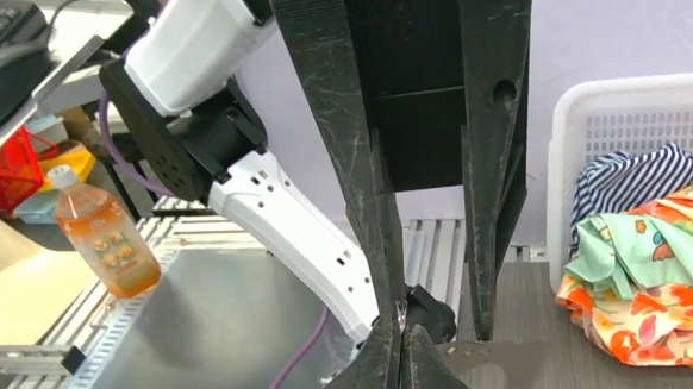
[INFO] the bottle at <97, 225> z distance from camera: 68 centimetres
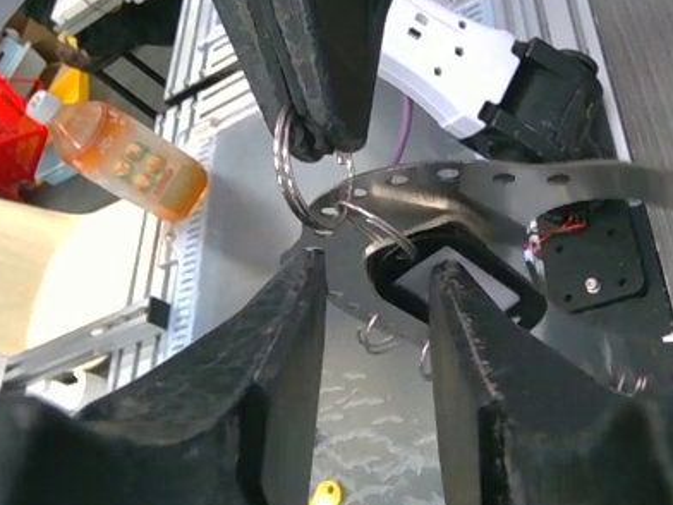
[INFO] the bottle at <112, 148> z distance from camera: 76 centimetres
